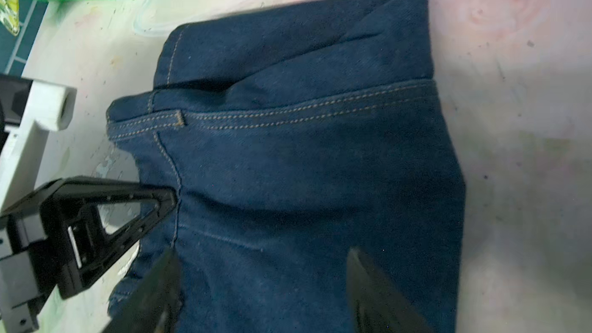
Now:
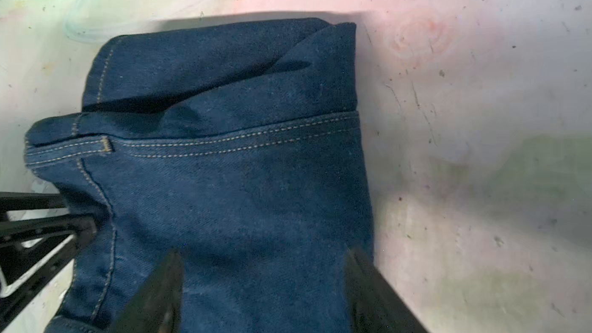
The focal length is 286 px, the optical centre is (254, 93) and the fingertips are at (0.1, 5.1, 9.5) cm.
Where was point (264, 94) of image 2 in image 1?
[335, 63]
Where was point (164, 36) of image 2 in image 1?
[229, 19]
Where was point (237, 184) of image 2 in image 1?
[310, 153]
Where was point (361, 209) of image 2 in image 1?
[447, 178]
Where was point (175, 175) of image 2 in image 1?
[246, 145]
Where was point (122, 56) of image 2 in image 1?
[190, 39]
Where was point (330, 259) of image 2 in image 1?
[405, 224]
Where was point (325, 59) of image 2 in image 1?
[399, 26]
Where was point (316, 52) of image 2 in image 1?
[389, 19]
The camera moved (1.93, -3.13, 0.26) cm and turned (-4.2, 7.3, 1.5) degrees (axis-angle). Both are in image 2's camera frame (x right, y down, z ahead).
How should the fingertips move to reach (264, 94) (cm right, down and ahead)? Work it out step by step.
Same point in image 1: (335, 63)
Lens distortion: small
With the camera's turn undone = (335, 63) rotated by (4.2, -7.3, -1.5) degrees = (296, 41)
Shift in y = 41 - 94 = -53 px
Pixels from centre = 41 - 93 = -52 px
Depth = (focal length · move down - pixels from centre · move ahead) / shift = (286 · (-3.13) - (-52) · 0.26) / (-53) = (-895.18 - (-13.52)) / (-53) = -881.66 / (-53) = 16.6 cm
Right of the camera = (x - centre x) · depth / focal length = (264 - 254) · 16.6 / 286 = 0.6 cm
Down from the camera = (y - centre y) · depth / focal length = (94 - 93) · 16.6 / 286 = 0.1 cm
From the fingertips = (right, down, depth) - fingertips = (0.6, 0.1, 16.6) - (0.1, 5.1, 9.5) = (0.5, -5.0, 7.1) cm
If I closed now, would that point be between the fingertips? no
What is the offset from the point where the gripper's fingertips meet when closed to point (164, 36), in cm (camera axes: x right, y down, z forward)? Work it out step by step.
Same point in image 1: (229, 19)
Lens distortion: small
With the camera's turn undone = (229, 19) rotated by (4.2, -7.3, -1.5) degrees = (188, -4)
Shift in y = -4 - 36 = -40 px
Pixels from centre = -4 - 93 = -97 px
Depth = (focal length · move down - pixels from centre · move ahead) / shift = (286 · (-3.13) - (-97) · 0.26) / (-40) = (-895.18 - (-25.22)) / (-40) = -869.96 / (-40) = 21.7 cm
Right of the camera ≈ -6.9 cm
Down from the camera ≈ -4.1 cm
From the fingertips = (right, down, depth) - fingertips = (-6.9, -4.1, 21.7) - (0.1, 5.1, 9.5) = (-7.0, -9.2, 12.2) cm
If I closed now, would that point be between the fingertips? no
